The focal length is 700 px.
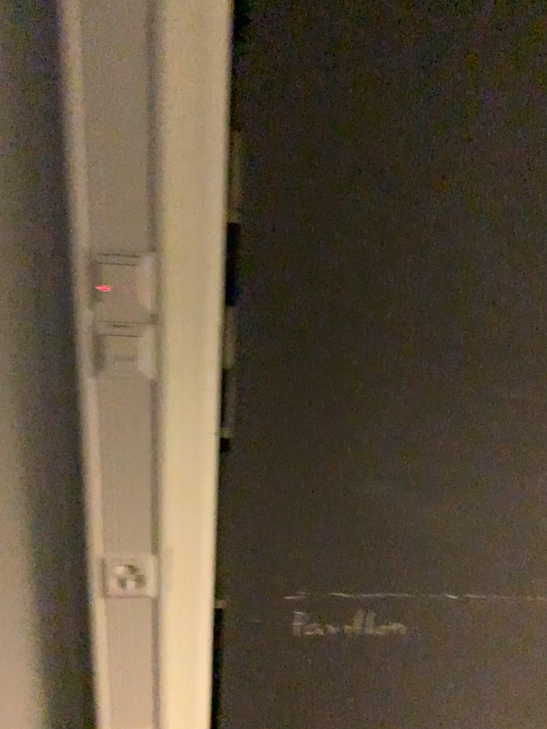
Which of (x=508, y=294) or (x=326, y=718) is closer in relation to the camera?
(x=508, y=294)

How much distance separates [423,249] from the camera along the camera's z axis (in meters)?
1.13

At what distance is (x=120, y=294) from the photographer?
99 cm

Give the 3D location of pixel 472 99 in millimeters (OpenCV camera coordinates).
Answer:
(299, -398, 1047)

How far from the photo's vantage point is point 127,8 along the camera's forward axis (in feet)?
2.76

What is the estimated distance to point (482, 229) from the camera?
3.69 feet

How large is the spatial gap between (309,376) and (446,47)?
1.81 feet

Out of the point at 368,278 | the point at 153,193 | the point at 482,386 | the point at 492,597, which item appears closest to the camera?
the point at 153,193

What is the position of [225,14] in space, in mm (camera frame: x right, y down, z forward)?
(-61, -440, 877)

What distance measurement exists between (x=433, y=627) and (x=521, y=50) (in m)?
1.11

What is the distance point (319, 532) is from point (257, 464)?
0.65 ft

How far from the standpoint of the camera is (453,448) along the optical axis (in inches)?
51.0

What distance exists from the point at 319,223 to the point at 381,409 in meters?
0.36

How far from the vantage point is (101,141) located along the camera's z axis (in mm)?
897

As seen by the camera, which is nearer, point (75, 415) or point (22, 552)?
point (75, 415)

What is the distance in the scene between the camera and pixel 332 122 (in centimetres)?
105

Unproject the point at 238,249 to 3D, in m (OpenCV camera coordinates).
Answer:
(-0.06, -0.18, 1.08)

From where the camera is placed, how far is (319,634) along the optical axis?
144 centimetres

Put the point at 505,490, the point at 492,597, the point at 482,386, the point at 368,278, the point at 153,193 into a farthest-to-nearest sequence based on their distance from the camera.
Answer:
the point at 492,597 > the point at 505,490 > the point at 482,386 > the point at 368,278 > the point at 153,193

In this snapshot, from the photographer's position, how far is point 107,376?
103 cm

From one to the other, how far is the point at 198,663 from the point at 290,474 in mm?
443

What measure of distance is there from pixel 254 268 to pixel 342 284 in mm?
149

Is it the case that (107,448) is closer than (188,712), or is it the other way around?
(107,448)
